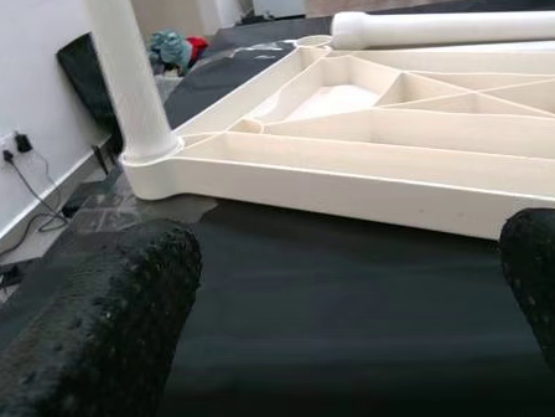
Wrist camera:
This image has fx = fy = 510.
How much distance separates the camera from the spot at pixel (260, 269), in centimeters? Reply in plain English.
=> The distance between the lens and the spot at pixel (260, 269) is 30.1 cm.
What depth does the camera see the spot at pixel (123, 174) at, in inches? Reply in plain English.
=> From the viewpoint of this photo, the spot at pixel (123, 174) is 17.4 in away.
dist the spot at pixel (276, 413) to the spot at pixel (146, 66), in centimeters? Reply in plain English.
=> The spot at pixel (276, 413) and the spot at pixel (146, 66) sit about 25.5 cm from each other.
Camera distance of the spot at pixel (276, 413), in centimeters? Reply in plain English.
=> From the lens, the spot at pixel (276, 413) is about 25.0 cm away.
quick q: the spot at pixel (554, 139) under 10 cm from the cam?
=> no
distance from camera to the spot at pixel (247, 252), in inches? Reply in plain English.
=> Relative to the camera, the spot at pixel (247, 252) sits at a depth of 12.5 in.
